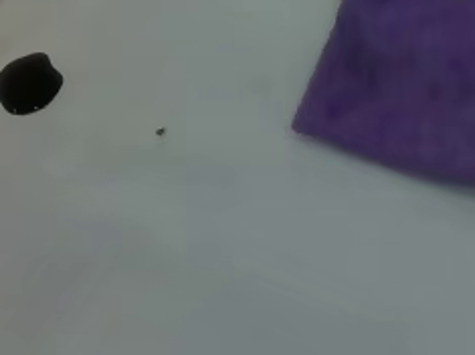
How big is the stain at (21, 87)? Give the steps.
Real size: about 2.9 cm
Endpoints: (1, 98), (55, 71)
Size in the image = sqrt((55 - 1)^2 + (98 - 71)^2) = 60 px
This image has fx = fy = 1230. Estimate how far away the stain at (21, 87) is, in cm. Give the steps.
Depth = focal length * real size / size in the image = 1230 * 2.9 / 60 = 59.5 cm
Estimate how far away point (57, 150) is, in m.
0.59
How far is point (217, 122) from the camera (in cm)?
59.2
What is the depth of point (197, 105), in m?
0.60
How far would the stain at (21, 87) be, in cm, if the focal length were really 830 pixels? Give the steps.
Depth = focal length * real size / size in the image = 830 * 2.9 / 60 = 40.1 cm
